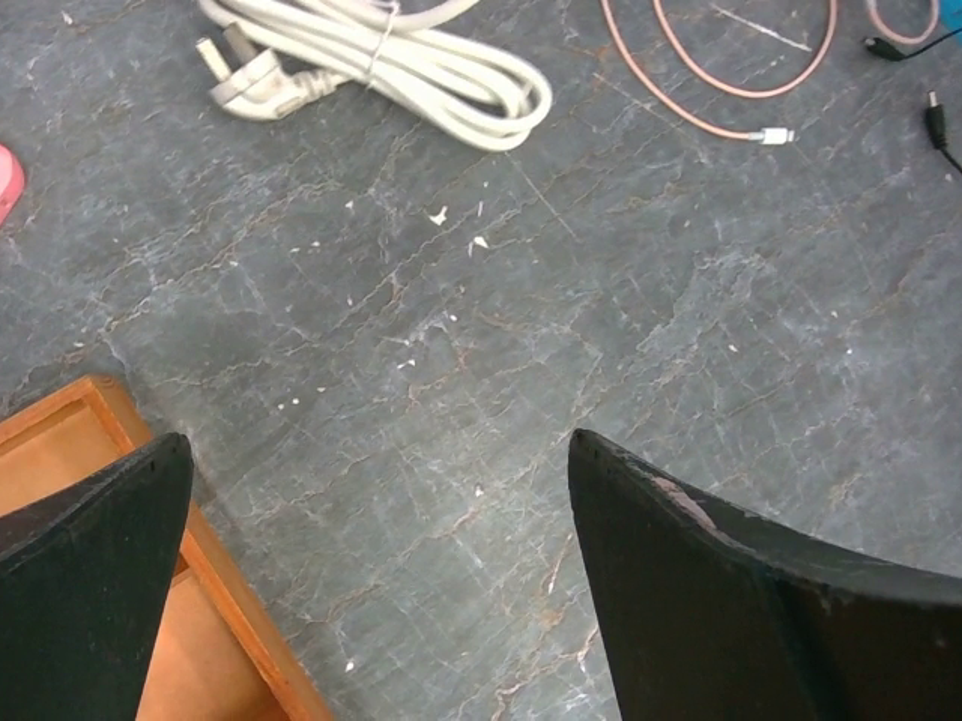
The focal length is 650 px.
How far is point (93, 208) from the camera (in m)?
0.299
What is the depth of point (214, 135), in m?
0.311
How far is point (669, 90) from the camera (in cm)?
36.1
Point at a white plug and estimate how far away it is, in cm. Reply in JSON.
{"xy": [257, 93], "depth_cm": 29.7}
